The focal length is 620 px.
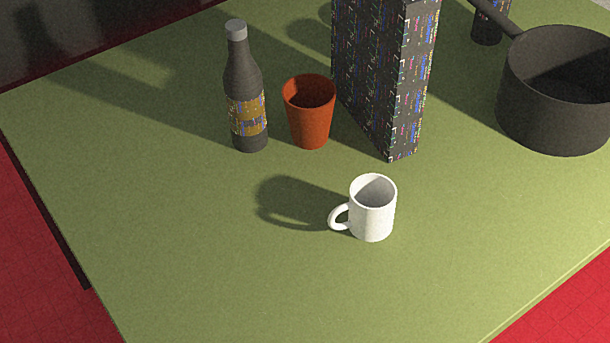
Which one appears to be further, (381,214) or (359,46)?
(359,46)

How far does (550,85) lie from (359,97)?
36.3cm

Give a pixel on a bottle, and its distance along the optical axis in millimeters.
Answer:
(243,92), 926 millimeters

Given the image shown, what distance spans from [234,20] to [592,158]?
0.604m

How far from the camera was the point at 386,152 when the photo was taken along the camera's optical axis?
0.995 m

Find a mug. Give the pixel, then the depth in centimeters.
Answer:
[366, 217], 86.4 centimeters

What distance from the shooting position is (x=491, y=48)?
1.193 meters

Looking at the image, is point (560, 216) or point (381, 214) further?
point (560, 216)

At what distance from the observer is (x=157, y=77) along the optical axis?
1.158m

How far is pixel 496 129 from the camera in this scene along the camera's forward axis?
1.050 meters

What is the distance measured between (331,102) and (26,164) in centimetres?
50.9

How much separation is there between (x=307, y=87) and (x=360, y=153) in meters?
0.139

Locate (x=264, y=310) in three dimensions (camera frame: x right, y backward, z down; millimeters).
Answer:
(-54, -835, 187)

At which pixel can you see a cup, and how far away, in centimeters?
(313, 120), 96.5 centimeters

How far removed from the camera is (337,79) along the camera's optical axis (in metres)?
1.080

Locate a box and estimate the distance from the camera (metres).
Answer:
[384, 53], 0.884 metres

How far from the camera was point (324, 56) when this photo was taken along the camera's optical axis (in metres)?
1.188

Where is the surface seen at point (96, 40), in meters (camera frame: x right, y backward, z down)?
(-0.411, -1.235, -0.259)

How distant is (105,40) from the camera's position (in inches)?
49.08

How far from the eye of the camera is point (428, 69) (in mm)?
886

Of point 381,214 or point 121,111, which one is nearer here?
point 381,214
